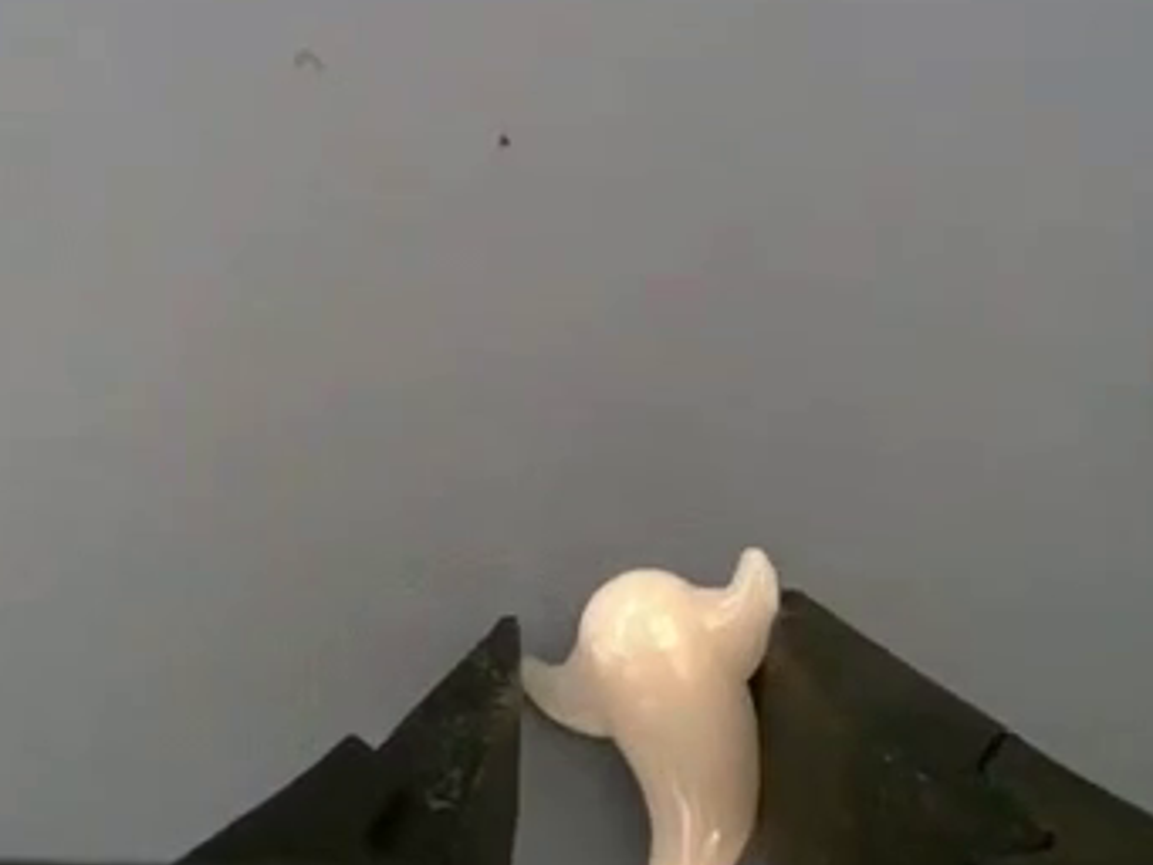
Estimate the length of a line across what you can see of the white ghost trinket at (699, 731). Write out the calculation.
Real span ≈ 2.5 cm
Edge pixels: (622, 573), (750, 837)
Span in the image = √((750 - 622)² + (837 - 573)²) = 293 px
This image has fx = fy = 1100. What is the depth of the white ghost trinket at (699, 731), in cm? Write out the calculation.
Distance = focal length · real span / span in the image = 1100 · 2.5 / 293 = 9.4 cm
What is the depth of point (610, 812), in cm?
9.7
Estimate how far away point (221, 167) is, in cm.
11.3
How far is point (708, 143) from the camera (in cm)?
11.4
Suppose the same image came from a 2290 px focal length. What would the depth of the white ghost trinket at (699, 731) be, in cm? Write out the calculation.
Distance = focal length · real span / span in the image = 2290 · 2.5 / 293 = 19.5 cm
